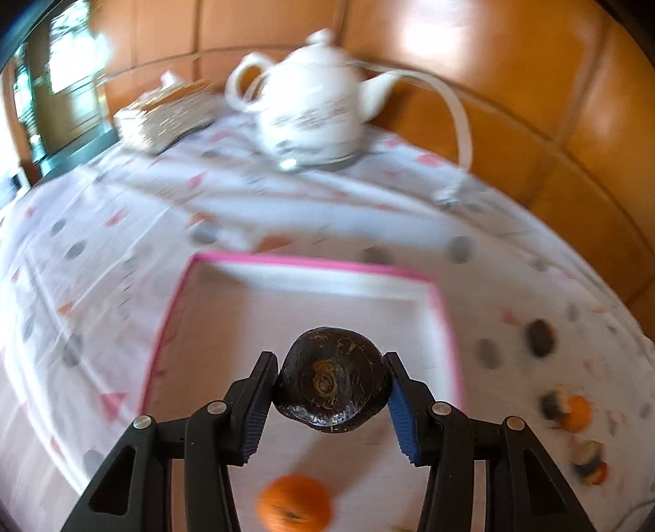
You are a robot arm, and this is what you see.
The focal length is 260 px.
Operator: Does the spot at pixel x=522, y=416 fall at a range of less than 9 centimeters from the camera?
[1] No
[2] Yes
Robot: 1
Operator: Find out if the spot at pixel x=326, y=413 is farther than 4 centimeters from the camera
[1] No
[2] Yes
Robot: 2
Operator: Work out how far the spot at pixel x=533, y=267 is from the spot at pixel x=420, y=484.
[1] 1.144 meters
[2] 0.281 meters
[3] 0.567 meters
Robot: 2
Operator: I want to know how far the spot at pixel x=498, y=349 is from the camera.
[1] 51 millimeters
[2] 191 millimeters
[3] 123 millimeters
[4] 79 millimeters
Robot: 2
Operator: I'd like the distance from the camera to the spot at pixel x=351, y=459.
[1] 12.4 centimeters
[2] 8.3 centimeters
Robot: 1
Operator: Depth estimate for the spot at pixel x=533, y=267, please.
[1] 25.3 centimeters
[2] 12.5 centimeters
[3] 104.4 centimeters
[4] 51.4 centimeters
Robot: 1
